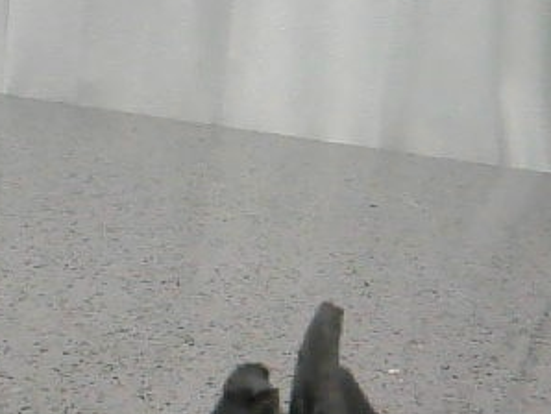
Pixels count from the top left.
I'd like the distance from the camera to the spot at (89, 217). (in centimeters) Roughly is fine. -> 52 centimeters.
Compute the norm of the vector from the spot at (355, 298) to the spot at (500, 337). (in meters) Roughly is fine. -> 0.07 meters.
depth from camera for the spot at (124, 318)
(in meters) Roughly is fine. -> 0.40 meters.
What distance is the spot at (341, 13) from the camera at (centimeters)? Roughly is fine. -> 77 centimeters.
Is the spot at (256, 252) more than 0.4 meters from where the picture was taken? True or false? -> True.
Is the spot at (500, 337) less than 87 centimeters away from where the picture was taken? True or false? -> True.
